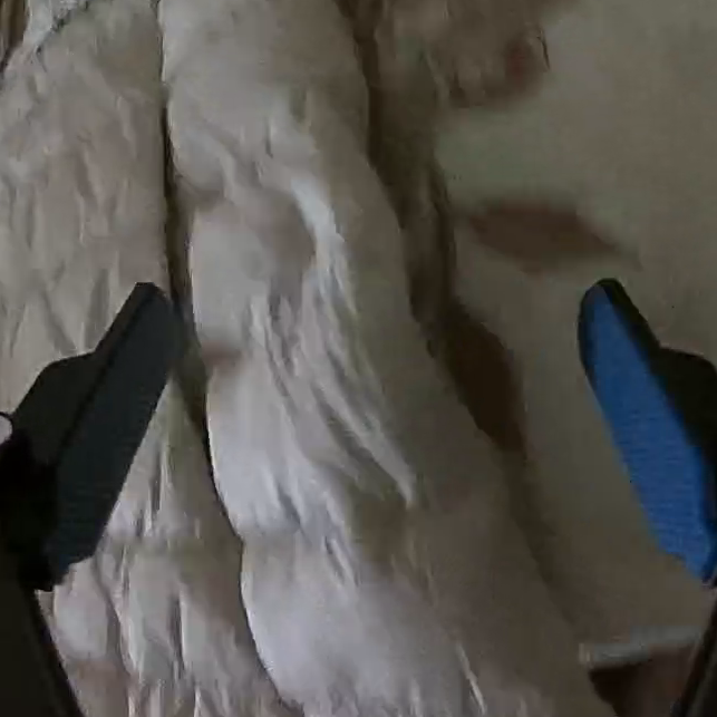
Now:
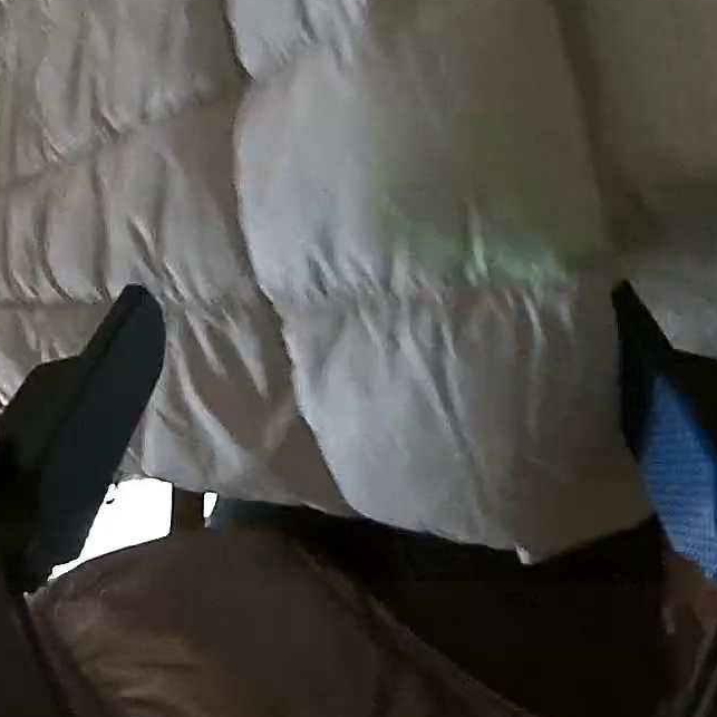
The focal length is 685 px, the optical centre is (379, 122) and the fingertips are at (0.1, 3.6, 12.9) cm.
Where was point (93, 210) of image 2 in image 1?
[103, 605]
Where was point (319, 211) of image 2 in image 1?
[338, 664]
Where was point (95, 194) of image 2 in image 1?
[102, 593]
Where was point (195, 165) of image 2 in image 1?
[197, 600]
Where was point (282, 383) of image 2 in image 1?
out of view
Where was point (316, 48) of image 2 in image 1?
[311, 547]
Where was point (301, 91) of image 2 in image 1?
[304, 580]
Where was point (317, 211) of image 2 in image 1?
[335, 663]
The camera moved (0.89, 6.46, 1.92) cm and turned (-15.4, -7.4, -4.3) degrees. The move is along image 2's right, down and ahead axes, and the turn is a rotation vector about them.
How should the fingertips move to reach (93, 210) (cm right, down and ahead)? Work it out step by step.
Same point in image 1: (103, 605)
Lens distortion: too large to triangulate
Depth ≈ 18.0 cm
Right of the camera ≈ -8.1 cm
Down from the camera ≈ 2.5 cm
Offset = (right, down, depth) - fingertips = (-8.1, 2.5, 18.0) - (0.1, 3.6, 12.9) = (-8.2, -1.1, 5.1) cm
Between the fingers? no
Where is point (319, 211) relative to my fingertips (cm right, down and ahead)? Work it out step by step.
Same point in image 1: (338, 664)
Lens distortion: too large to triangulate
Depth ≈ 12.1 cm
Right of the camera = (x - centre x) × depth / focal length = (319 - 379) × 12.1 / 685 = -1.1 cm
Down from the camera = (y - centre y) × depth / focal length = (211 - 122) × 12.1 / 685 = 1.6 cm
Offset = (right, down, depth) - fingertips = (-1.1, 1.6, 12.1) - (0.1, 3.6, 12.9) = (-1.2, -2.0, -0.8) cm
Between the fingers? no
